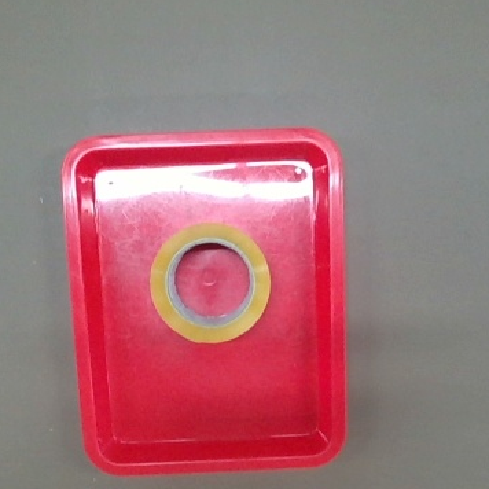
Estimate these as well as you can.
Imagine arms parked at each side of the frame. Which arm, left or right, would need to stretch less to reach the tape?
a) left
b) right
=> a
Would cropping away the right half of this picture keep the tape in view?
a) yes
b) no
=> a
